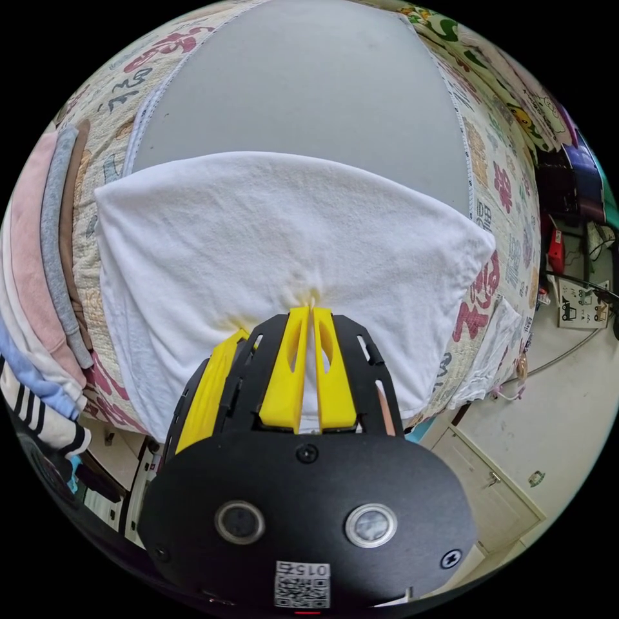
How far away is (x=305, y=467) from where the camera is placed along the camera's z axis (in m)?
0.041

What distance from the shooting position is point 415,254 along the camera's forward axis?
0.156 metres

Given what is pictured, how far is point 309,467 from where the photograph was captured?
0.133 feet

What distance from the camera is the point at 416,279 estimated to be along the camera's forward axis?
16.6 cm

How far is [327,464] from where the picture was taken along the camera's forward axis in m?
0.041

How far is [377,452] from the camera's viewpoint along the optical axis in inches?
1.70
